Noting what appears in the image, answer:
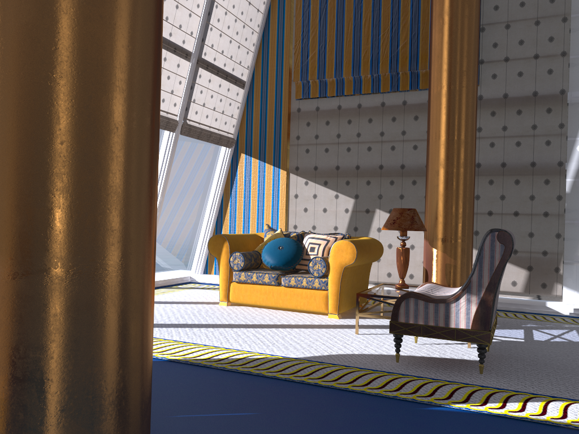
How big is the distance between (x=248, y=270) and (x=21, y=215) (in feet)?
15.2

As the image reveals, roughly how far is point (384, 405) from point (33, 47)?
2.40 metres

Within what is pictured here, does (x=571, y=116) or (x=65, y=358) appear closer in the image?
(x=65, y=358)

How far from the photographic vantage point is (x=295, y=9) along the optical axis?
7772mm

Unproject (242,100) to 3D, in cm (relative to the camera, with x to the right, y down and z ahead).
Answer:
(-92, -194, 799)

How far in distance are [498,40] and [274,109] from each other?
332cm

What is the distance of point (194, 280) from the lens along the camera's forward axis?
25.9ft

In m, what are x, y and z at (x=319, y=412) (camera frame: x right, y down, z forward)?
(0.10, 0.99, 2.62)

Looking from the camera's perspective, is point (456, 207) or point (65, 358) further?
point (456, 207)

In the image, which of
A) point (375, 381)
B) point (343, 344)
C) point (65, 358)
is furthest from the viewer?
point (343, 344)

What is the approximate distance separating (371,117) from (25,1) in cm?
648

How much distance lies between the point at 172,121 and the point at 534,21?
15.9 ft

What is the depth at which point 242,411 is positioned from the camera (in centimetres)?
261

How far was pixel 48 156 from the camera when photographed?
3.58 feet

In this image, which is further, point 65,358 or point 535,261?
point 535,261

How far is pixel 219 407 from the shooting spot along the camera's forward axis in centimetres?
265

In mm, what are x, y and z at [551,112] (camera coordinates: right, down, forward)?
(3168, -1383, 6324)

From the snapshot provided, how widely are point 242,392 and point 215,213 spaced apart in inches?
217

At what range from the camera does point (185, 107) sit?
678cm

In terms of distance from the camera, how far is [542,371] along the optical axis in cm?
345

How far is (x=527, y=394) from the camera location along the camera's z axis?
9.72ft

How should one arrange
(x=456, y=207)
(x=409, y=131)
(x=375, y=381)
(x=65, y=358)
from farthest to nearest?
(x=409, y=131)
(x=456, y=207)
(x=375, y=381)
(x=65, y=358)

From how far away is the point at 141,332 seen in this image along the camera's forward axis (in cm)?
127
